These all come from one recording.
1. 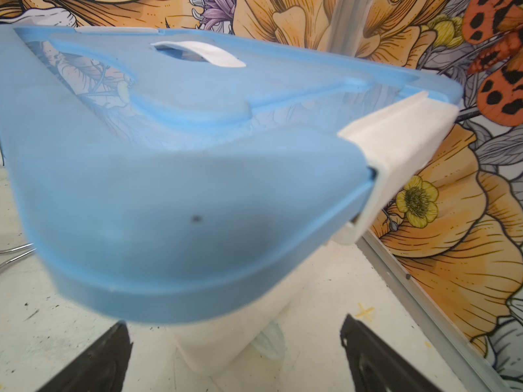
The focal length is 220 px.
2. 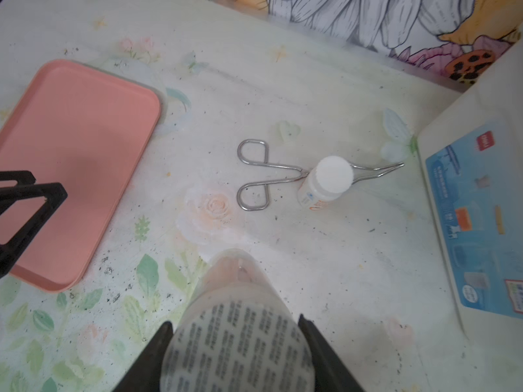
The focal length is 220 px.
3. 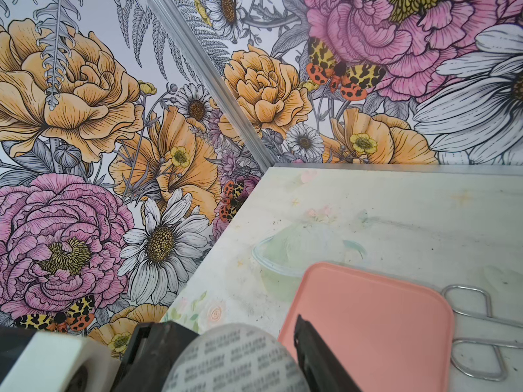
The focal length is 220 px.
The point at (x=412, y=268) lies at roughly 0.385m from the camera.
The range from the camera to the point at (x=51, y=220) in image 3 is 0.459m.
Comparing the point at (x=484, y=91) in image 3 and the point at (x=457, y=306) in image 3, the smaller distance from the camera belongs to the point at (x=457, y=306) in image 3.
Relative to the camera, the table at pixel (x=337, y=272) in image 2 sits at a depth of 0.309m.
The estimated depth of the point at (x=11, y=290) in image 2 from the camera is 0.259m.
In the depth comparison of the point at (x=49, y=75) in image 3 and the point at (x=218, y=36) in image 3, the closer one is the point at (x=49, y=75) in image 3.
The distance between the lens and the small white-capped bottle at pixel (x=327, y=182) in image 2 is 0.253m.
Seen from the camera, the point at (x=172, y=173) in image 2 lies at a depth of 0.321m.
